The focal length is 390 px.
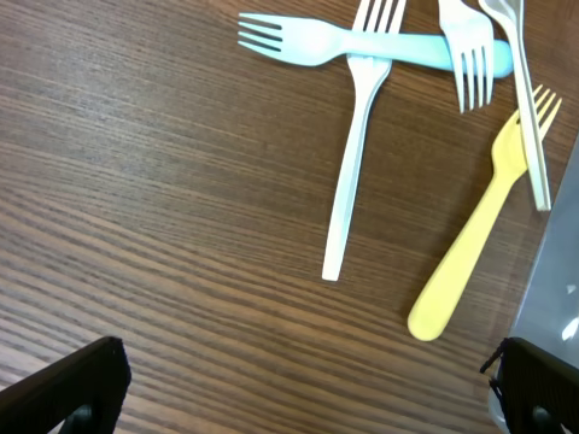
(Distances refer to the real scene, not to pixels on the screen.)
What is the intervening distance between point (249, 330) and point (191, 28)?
0.166 m

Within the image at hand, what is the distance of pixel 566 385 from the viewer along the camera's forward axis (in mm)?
67

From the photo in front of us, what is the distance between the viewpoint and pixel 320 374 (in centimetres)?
21.9

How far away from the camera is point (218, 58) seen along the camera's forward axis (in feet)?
0.701

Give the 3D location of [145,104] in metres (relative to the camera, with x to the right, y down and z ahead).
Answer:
(-0.076, -0.060, 0.212)

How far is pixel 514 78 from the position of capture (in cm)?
22.3

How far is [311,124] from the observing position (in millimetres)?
217

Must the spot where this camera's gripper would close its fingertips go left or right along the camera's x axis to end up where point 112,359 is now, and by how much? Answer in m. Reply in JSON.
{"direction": "left", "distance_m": 0.046}

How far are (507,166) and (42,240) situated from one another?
0.256 metres

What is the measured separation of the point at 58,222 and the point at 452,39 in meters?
0.233

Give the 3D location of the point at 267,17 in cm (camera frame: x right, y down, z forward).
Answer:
(-1.2, -10.8, 21.3)

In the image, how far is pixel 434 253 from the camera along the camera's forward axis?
22.1cm

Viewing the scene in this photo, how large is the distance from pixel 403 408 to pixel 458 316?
0.204 ft

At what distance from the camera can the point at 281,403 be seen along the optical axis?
0.218 m

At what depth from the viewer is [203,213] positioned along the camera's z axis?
0.702ft

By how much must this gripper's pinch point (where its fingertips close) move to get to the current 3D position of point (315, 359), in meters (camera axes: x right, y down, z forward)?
(0.009, 0.046, 0.123)

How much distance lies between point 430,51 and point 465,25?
2.5 centimetres

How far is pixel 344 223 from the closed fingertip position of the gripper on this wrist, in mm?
128

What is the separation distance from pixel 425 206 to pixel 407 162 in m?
0.028

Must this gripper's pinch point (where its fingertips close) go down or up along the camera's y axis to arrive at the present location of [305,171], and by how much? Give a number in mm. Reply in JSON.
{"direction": "up", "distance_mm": 59}

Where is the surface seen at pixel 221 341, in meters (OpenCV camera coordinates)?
(-0.037, 0.068, 0.216)

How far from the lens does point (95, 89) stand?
21.0cm
